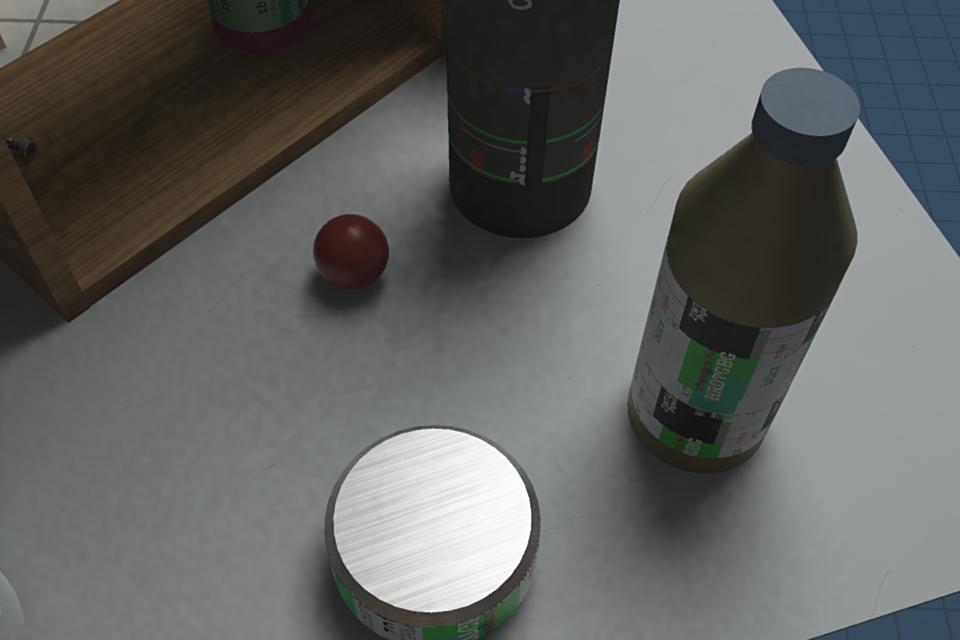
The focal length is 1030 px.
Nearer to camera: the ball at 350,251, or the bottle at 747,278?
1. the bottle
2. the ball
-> 1
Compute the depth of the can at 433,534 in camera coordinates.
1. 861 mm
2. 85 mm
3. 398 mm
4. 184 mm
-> 3
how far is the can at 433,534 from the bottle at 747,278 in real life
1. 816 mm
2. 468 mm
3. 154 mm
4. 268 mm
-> 3
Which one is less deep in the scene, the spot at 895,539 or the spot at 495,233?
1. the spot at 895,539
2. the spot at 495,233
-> 1
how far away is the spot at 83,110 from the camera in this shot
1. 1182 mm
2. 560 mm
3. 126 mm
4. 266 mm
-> 2
